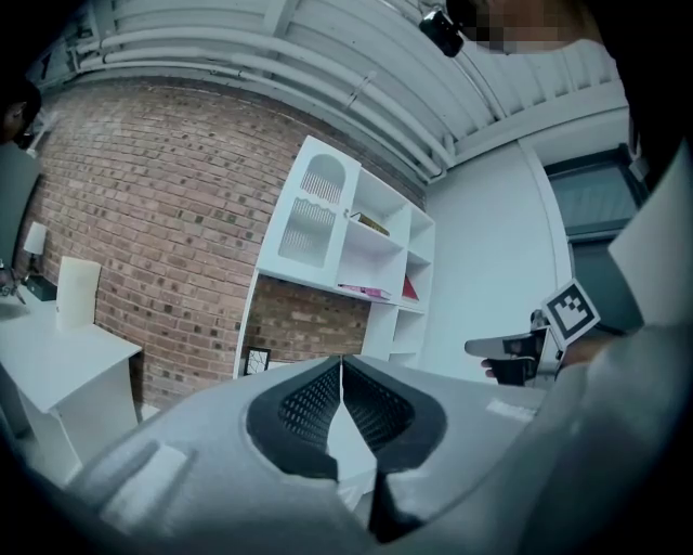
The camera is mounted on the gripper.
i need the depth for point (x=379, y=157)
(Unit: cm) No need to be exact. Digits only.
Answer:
130
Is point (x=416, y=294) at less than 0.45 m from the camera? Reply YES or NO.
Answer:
NO
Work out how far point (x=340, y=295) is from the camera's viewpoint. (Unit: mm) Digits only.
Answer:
1024
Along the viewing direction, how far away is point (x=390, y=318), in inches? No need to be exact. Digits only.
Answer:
34
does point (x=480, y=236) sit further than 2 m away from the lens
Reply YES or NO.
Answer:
NO
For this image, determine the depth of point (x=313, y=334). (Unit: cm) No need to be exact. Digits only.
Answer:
93
